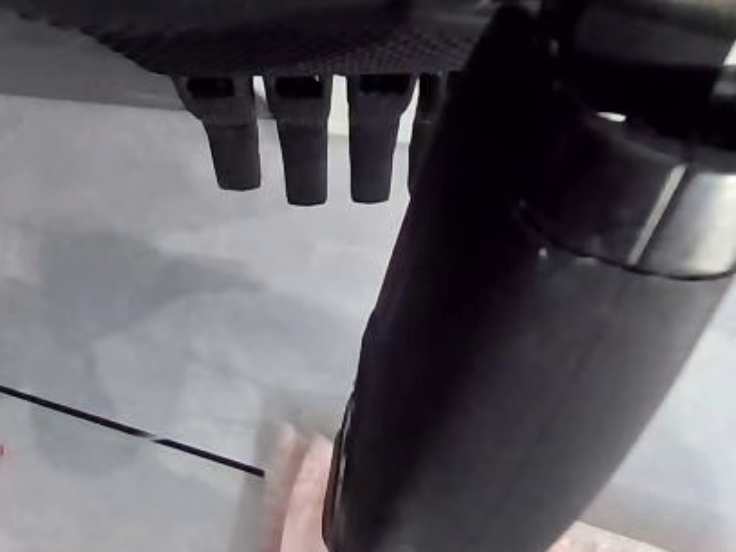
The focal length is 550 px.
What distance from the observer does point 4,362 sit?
464 mm

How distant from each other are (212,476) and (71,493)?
0.12 meters

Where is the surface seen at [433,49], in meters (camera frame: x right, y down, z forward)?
(0.008, -0.029, 0.069)

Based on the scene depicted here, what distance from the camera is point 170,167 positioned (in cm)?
42.9

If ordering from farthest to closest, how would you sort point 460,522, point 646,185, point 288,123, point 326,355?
point 326,355 > point 288,123 > point 460,522 > point 646,185

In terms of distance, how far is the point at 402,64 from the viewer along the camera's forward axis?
78 millimetres

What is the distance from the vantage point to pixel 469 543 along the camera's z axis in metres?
0.08

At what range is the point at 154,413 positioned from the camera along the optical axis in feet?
1.35

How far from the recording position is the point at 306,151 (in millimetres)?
175

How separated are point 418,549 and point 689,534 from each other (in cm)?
28.2

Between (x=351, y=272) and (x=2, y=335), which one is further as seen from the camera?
(x=2, y=335)

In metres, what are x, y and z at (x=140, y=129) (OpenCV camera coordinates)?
(-0.182, -0.118, 0.443)

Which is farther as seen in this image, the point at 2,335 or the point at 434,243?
the point at 2,335

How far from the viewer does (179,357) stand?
409 mm

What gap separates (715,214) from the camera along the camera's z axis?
49 mm

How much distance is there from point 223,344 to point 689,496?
301mm

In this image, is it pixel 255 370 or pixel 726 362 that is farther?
pixel 255 370

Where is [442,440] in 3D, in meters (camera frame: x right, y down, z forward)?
(0.009, 0.020, 0.069)

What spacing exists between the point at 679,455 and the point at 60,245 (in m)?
0.46

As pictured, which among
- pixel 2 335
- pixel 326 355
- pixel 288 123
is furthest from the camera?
pixel 2 335

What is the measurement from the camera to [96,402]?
43.0cm

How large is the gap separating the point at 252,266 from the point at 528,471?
0.34 metres

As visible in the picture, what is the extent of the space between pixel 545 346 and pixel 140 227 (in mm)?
425
